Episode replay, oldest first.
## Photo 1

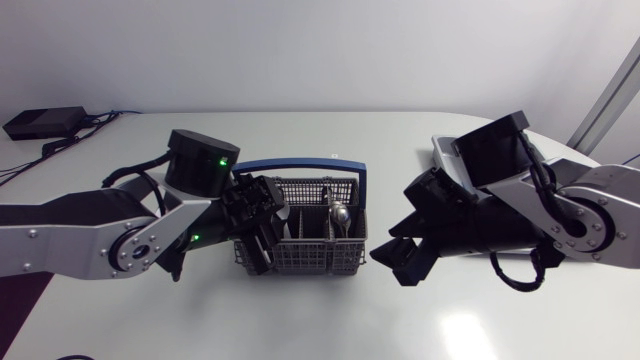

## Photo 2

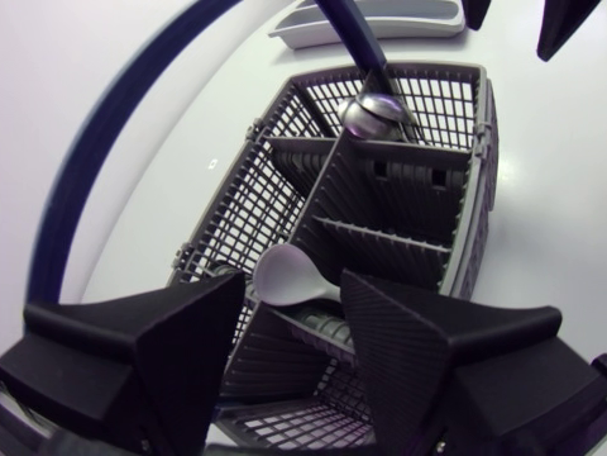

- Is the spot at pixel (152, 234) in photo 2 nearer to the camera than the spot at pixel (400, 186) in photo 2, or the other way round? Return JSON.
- {"answer": "spot at pixel (400, 186) in photo 2"}
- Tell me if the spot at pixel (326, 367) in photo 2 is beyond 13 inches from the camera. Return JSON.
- {"answer": false}
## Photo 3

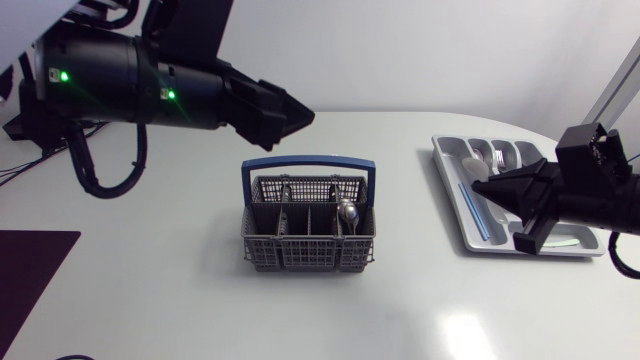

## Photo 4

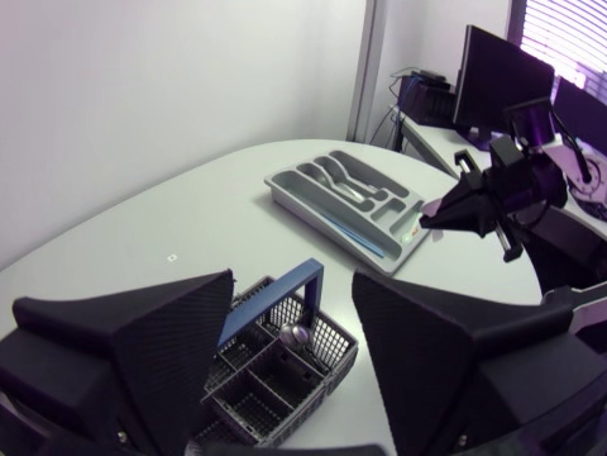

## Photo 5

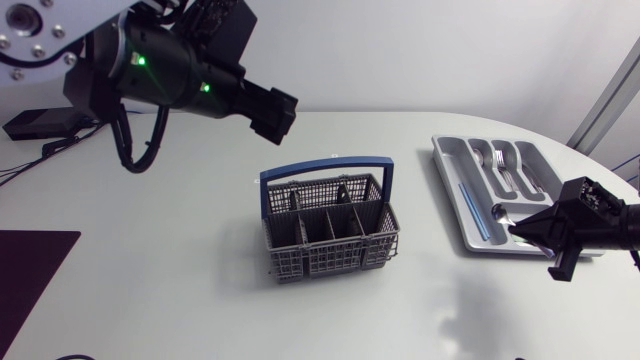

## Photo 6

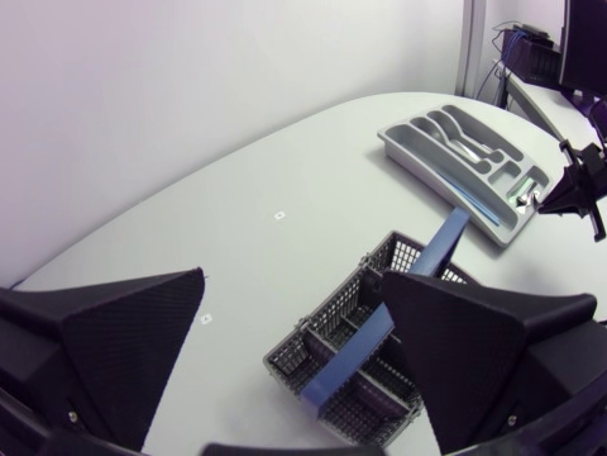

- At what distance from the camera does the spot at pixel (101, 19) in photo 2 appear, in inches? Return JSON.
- {"answer_in": 15.2}
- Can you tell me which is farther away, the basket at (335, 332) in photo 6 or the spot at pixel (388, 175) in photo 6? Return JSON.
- {"answer": "spot at pixel (388, 175) in photo 6"}
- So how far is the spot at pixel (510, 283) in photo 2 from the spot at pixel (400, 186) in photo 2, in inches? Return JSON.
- {"answer_in": 4.5}
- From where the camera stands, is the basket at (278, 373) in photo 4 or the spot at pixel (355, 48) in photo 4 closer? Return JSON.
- {"answer": "basket at (278, 373) in photo 4"}
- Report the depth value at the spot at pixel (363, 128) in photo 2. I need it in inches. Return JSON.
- {"answer_in": 6.2}
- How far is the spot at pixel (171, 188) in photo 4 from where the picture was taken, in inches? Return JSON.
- {"answer_in": 27.4}
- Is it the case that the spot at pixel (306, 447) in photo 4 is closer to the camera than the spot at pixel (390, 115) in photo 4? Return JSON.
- {"answer": true}
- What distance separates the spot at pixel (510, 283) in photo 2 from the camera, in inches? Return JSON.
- {"answer_in": 6.7}
